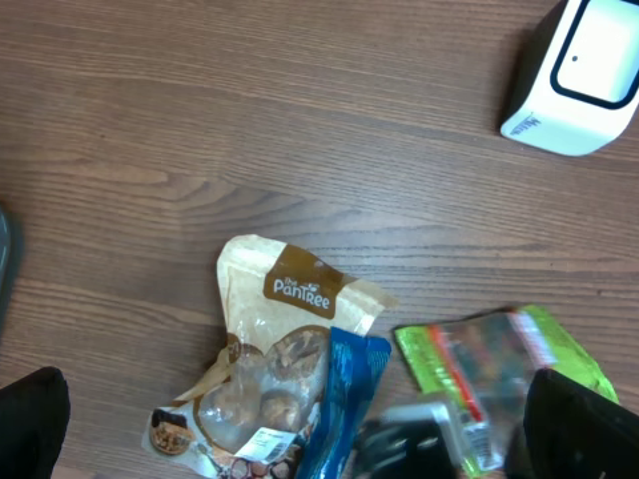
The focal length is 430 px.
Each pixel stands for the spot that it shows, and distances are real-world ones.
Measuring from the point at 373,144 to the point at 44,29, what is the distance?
343mm

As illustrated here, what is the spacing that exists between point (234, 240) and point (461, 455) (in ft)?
0.779

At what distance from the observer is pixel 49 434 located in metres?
0.084

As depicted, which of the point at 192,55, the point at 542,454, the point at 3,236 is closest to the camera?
the point at 542,454

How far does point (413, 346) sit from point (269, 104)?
269mm

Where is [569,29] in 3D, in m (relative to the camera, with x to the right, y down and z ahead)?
(0.204, -0.172, 0.367)

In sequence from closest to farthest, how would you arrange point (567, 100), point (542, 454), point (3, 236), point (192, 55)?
1. point (542, 454)
2. point (3, 236)
3. point (567, 100)
4. point (192, 55)

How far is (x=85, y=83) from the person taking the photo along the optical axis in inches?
15.95

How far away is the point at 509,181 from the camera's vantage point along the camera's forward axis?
1.429 feet

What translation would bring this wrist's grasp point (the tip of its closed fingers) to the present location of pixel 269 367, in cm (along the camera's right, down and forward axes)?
(-3.4, 7.1, 25.7)

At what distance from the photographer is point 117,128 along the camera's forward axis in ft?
1.328

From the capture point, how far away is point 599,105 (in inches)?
14.90

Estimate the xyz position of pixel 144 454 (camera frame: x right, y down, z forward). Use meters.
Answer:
(-0.162, 0.199, 0.386)

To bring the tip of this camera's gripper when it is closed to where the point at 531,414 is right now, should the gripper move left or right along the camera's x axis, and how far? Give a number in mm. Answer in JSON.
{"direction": "right", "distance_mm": 50}

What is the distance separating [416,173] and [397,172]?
0.018 meters

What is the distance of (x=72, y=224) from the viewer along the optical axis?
395 mm

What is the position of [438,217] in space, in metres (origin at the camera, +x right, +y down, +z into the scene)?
(0.114, -0.021, 0.427)

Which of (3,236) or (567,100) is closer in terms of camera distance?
(3,236)

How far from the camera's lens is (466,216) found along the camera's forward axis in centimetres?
42.9

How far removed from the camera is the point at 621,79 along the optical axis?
0.375 metres

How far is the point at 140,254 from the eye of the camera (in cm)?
39.8

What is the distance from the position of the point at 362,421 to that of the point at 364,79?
32.9 centimetres

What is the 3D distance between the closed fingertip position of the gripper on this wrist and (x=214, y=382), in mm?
262

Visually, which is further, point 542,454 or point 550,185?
point 550,185

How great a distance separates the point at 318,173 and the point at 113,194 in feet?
0.647

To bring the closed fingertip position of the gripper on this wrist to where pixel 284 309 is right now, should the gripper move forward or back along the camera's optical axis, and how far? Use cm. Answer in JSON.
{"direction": "forward", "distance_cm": 27.0}

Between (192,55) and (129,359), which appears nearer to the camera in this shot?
(129,359)
